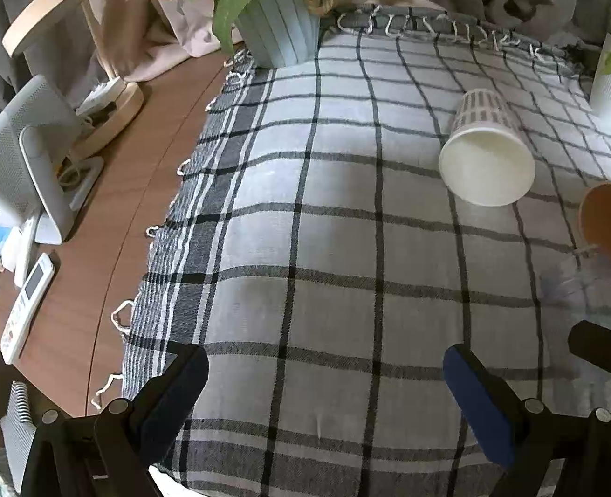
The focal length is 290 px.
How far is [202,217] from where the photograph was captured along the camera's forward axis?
231mm

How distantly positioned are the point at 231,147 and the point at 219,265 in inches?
5.03

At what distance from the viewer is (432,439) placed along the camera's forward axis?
13.0cm

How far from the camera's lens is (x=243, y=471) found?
0.451 ft

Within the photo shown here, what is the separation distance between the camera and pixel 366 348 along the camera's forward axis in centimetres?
16.5

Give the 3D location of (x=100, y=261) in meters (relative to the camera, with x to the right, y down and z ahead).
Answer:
(-0.214, 0.010, 0.243)

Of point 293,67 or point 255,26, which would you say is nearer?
point 255,26

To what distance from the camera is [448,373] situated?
96 millimetres

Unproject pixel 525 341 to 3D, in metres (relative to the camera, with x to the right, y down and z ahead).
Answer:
(0.147, 0.061, 0.144)

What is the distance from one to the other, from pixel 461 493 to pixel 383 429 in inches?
2.89

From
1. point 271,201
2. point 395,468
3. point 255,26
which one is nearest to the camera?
point 395,468

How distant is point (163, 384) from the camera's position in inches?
3.05

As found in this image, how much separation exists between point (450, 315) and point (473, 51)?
0.436 meters

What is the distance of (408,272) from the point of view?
0.598 feet

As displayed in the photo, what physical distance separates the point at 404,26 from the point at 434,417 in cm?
52.3

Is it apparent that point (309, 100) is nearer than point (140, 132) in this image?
Yes

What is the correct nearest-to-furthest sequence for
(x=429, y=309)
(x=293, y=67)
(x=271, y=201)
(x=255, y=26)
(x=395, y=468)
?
(x=395, y=468) < (x=429, y=309) < (x=271, y=201) < (x=255, y=26) < (x=293, y=67)

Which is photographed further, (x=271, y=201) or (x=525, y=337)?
(x=271, y=201)

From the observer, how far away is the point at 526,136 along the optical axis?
226 mm

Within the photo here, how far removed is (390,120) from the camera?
0.832 ft

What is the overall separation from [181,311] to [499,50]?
584 millimetres

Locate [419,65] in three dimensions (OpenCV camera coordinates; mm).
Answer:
(146, -248, 305)

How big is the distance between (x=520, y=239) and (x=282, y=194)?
195 mm
